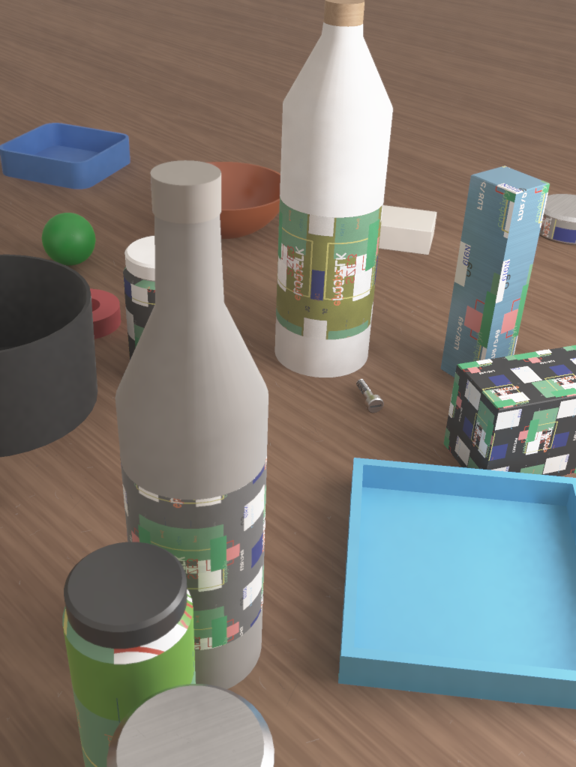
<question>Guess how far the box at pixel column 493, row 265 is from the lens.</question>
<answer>72.2cm</answer>
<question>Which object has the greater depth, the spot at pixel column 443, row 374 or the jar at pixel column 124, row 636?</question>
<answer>the spot at pixel column 443, row 374</answer>
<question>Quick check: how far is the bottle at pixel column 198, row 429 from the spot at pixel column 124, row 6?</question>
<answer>201.1cm</answer>
